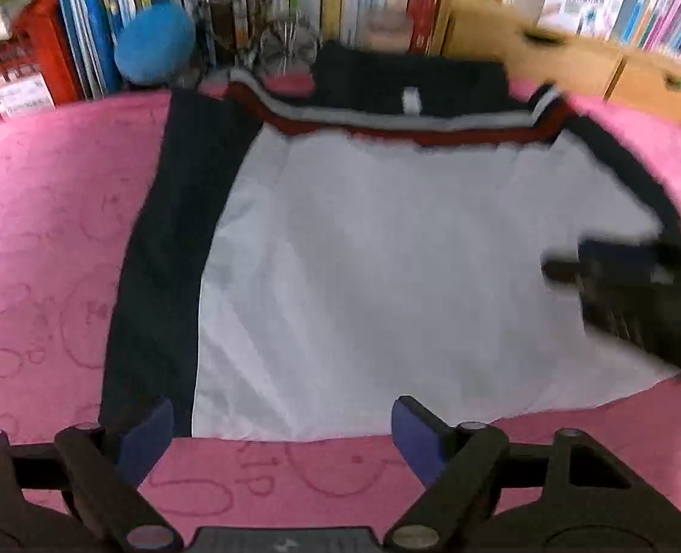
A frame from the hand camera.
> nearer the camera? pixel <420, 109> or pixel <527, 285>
Pixel <527, 285>
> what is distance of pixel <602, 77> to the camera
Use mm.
Roughly 430mm
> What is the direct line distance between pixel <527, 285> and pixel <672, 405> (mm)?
Roughly 146mm
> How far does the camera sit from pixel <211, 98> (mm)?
Roughly 360mm
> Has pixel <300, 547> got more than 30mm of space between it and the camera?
Yes
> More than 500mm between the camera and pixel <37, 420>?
No
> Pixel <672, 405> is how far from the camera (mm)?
Roughly 255mm
